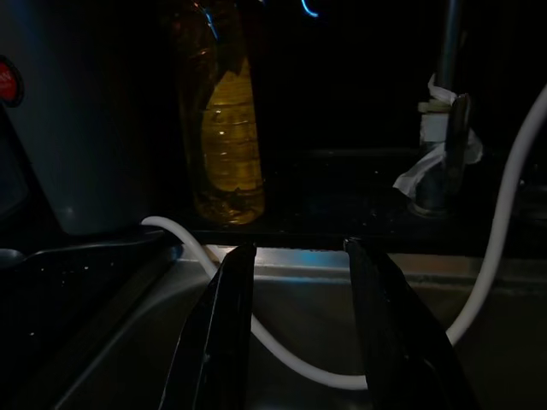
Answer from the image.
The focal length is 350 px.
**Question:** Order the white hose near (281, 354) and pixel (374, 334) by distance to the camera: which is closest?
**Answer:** Pixel (374, 334).

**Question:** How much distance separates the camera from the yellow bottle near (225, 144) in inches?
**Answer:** 13.7 inches.

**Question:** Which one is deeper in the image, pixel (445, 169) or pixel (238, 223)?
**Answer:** Pixel (238, 223).

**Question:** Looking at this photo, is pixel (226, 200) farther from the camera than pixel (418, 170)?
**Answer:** Yes.

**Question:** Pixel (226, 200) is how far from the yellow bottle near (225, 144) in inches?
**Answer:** 2.3 inches.

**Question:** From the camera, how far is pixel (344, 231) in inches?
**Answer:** 13.0 inches.

